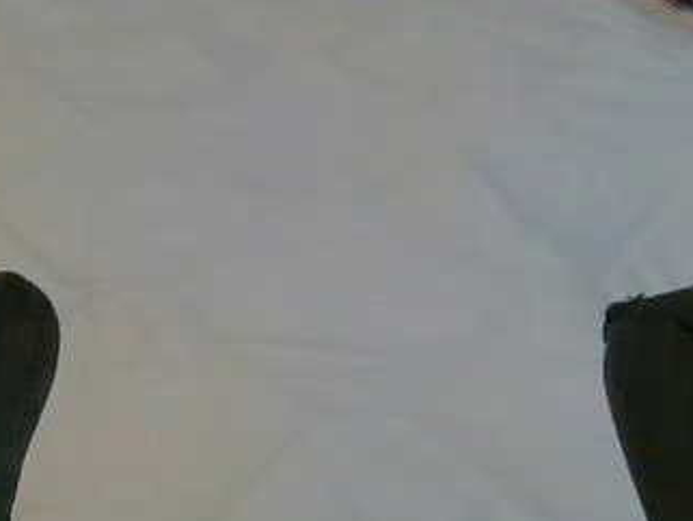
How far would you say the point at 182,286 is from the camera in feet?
1.175

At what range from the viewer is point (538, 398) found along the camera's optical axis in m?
0.333

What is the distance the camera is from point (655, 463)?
0.092 metres

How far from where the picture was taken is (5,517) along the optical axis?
0.086 meters

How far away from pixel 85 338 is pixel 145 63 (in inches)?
7.76

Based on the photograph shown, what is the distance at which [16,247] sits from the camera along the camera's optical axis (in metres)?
0.368

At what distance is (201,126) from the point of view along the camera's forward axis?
0.436 metres

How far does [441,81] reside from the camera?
47.4cm

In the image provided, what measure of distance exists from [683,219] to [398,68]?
0.547 feet

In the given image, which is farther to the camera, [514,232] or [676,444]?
[514,232]

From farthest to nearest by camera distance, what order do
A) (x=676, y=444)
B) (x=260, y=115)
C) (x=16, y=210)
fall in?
1. (x=260, y=115)
2. (x=16, y=210)
3. (x=676, y=444)

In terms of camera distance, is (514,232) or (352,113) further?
(352,113)

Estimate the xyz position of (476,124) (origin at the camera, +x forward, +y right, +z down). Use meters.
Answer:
(0.447, 0.064, -0.068)

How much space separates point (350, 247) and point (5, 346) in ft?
0.979

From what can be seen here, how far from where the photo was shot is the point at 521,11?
52.8 cm

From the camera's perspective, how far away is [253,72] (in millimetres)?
473

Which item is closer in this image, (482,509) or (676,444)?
(676,444)

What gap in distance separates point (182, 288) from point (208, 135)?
0.105m

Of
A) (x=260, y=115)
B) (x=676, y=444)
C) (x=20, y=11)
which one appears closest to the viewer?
(x=676, y=444)

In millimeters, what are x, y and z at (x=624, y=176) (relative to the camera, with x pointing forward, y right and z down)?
(425, 129, -39)

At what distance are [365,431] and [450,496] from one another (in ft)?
0.120

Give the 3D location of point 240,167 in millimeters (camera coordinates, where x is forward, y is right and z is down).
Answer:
(415, -51, -44)

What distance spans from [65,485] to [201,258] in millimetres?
116
